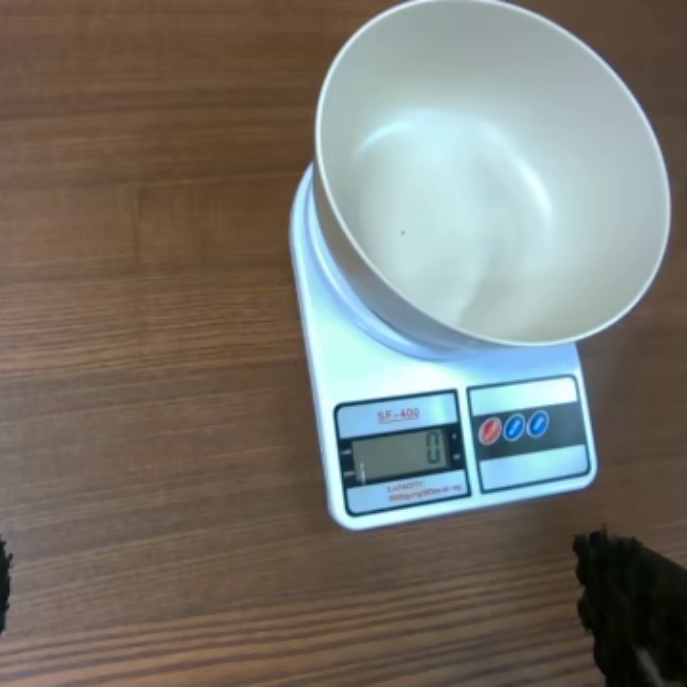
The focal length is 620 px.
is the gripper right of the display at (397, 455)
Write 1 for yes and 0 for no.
0
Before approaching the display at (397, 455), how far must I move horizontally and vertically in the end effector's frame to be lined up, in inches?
To center the display at (397, 455) on the tool axis, the gripper moves 1.8 inches right and 4.5 inches down.
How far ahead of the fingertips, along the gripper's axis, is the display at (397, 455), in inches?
Roughly 7.2 inches ahead of the tips.
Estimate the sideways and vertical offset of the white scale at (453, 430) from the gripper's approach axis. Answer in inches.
Move the gripper 2.9 inches right and 4.2 inches down.
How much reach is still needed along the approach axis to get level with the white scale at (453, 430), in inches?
7.7 inches along the approach axis.
